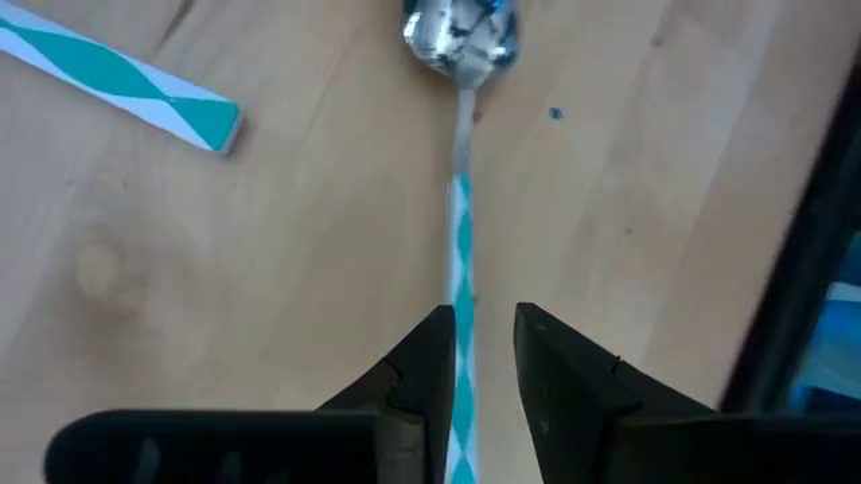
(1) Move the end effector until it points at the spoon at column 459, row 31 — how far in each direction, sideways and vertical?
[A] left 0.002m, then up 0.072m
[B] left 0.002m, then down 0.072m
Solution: A
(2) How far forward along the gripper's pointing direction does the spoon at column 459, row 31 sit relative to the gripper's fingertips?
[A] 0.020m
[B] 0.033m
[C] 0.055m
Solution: C
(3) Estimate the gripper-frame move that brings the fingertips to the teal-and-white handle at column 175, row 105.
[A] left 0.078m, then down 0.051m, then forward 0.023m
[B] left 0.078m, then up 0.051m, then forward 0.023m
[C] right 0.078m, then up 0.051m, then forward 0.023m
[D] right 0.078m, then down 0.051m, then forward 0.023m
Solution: B
